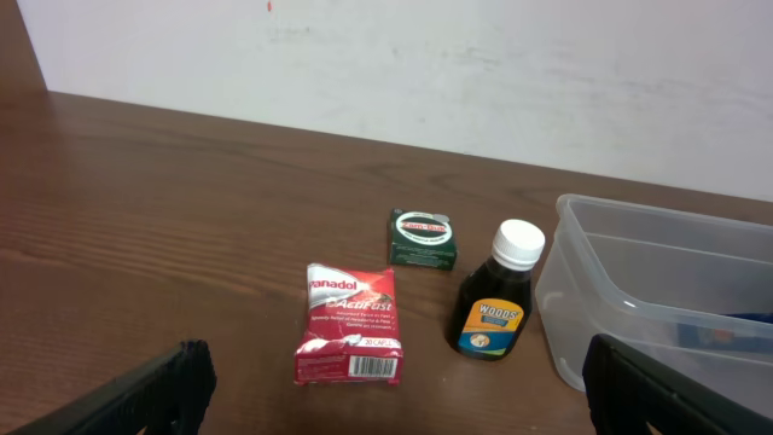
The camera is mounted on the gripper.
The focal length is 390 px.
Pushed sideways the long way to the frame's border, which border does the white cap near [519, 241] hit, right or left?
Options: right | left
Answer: left
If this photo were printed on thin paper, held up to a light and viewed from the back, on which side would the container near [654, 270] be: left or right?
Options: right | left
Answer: left
